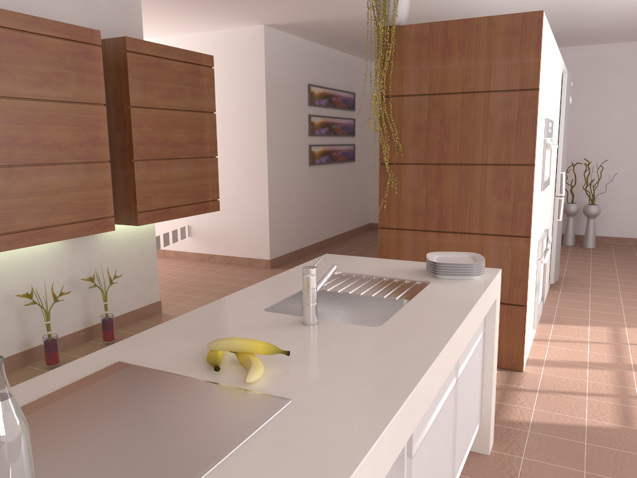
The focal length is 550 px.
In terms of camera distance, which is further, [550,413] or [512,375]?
[512,375]

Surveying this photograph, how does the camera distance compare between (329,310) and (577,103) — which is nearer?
(329,310)

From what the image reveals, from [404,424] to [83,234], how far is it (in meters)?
2.66

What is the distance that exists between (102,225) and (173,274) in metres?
2.38

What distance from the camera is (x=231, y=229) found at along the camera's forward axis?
6.08 meters

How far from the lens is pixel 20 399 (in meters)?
1.18

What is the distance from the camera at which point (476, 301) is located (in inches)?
73.2

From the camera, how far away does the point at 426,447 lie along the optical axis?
1497mm

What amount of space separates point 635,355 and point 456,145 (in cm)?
176

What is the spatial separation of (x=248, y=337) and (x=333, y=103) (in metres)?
5.89

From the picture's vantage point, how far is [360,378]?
1.26m

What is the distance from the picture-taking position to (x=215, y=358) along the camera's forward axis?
1.32m

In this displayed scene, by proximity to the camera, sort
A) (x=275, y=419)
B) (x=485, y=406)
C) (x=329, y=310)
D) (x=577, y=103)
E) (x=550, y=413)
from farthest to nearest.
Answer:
1. (x=577, y=103)
2. (x=550, y=413)
3. (x=485, y=406)
4. (x=329, y=310)
5. (x=275, y=419)

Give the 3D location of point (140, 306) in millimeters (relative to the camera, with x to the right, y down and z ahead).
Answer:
(-1367, 518, 4232)

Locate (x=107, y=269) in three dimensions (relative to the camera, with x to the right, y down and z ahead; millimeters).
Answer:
(-1426, 208, 3725)

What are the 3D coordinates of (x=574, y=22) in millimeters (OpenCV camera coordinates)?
(2581, -2180, 5562)

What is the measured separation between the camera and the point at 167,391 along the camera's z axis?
1.20m

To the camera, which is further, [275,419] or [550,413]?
[550,413]

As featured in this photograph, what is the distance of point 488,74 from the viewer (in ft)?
9.99

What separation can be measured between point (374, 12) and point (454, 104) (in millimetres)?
726

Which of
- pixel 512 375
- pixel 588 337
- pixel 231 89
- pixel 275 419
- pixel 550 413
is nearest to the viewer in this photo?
pixel 275 419

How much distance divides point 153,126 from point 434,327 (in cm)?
275

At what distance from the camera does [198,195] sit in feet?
13.7
